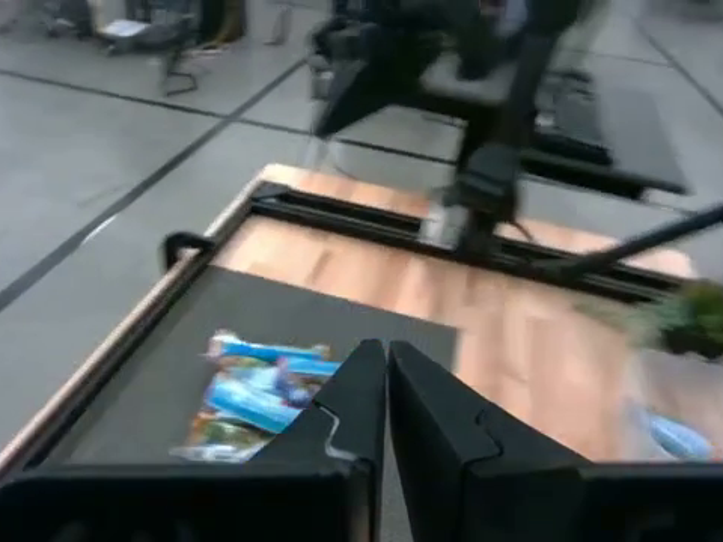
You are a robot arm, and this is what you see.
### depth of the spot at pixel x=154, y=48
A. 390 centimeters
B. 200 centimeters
A

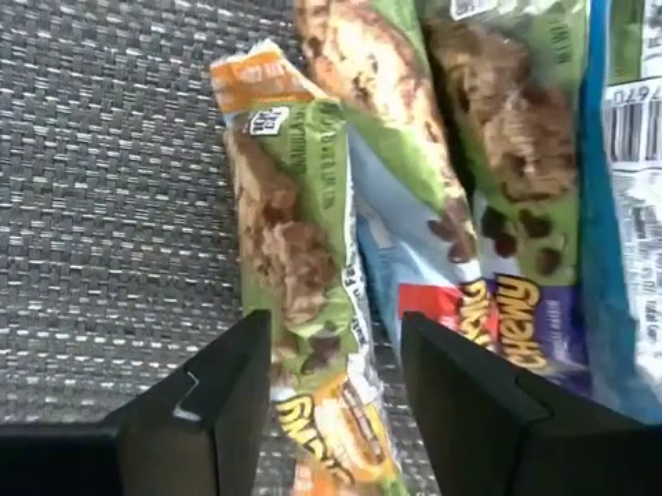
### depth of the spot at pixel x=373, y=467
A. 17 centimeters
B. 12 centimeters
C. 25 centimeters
B

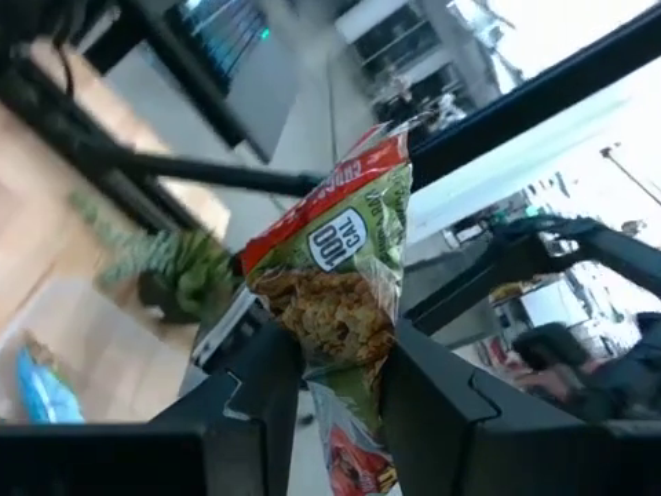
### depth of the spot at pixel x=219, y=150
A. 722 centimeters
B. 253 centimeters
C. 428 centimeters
B

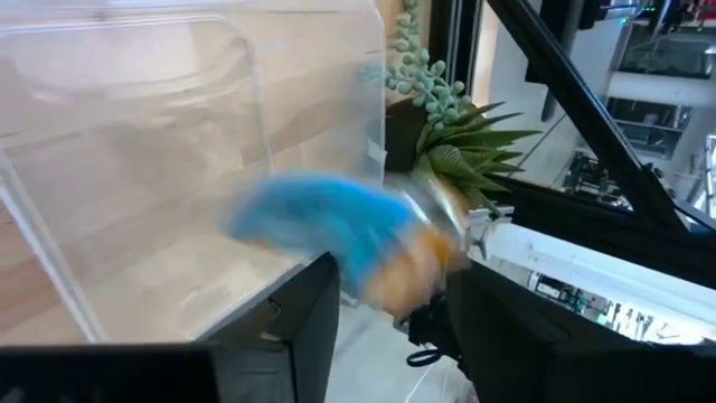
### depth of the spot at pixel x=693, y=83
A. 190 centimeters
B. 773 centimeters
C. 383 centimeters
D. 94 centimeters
C

